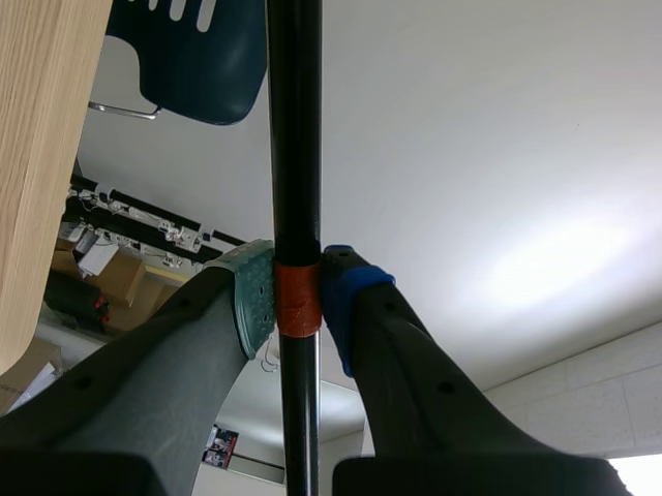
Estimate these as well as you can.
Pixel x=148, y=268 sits 7.1 feet from the camera.
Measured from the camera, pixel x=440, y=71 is 3.5 feet away.
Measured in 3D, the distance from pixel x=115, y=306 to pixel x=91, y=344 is 0.8 feet.
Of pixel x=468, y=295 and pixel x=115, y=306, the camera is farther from pixel x=115, y=306.
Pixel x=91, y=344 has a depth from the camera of 6.5 feet.
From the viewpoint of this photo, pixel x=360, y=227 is 5.3 feet away.
